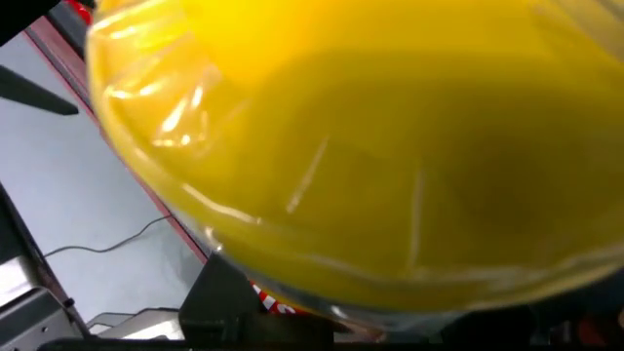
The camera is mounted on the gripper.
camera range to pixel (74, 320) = 40.6 cm
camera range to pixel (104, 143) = 130.5 cm
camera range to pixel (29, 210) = 119.4 cm
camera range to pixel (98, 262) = 115.1 cm
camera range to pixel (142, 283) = 113.2 cm
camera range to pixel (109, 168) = 126.7 cm
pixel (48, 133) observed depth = 131.4 cm
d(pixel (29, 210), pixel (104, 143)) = 34.8 cm
